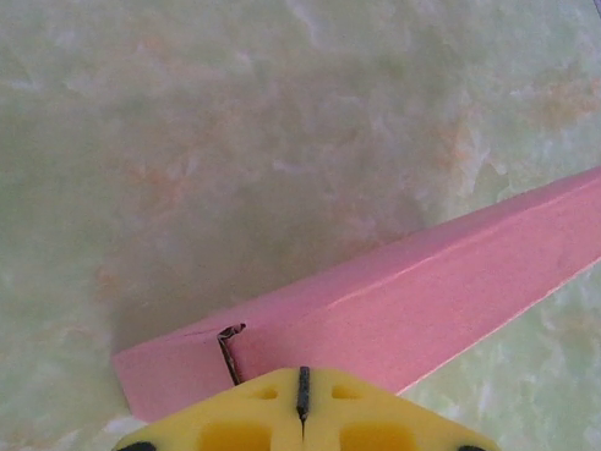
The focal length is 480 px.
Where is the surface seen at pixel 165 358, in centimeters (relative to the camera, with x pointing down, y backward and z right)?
(3.9, -14.3, -4.0)

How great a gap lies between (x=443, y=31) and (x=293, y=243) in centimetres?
21.9

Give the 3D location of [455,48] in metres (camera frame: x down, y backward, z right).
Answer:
(-0.135, -0.363, 0.119)

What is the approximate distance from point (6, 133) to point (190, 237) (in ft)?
0.287

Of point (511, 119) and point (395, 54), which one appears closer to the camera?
point (395, 54)

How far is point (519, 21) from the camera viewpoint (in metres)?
0.419

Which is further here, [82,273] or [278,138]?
[278,138]

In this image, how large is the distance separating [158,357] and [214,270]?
0.084 metres

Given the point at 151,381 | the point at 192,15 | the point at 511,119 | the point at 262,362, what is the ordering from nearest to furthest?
the point at 262,362
the point at 151,381
the point at 192,15
the point at 511,119

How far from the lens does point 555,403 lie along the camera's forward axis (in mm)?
343

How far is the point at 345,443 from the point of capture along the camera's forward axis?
2.75 inches

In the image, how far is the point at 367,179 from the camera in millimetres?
292

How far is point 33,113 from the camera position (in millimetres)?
201

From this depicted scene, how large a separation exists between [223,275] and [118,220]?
2.16 inches

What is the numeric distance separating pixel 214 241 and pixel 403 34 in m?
0.208

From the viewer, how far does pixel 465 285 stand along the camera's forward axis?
0.136 meters

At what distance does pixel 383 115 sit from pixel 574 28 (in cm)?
30.1

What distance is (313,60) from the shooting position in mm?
287

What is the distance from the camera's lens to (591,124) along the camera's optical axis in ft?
1.479

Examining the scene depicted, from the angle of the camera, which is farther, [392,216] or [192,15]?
[392,216]

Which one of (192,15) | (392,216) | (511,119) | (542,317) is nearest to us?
(192,15)

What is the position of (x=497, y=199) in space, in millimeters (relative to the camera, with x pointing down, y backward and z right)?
(-19, -354, 145)

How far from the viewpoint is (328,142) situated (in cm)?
28.2
